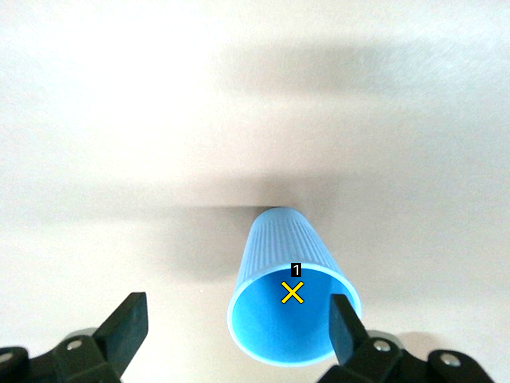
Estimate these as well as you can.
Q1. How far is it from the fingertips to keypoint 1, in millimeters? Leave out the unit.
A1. 102

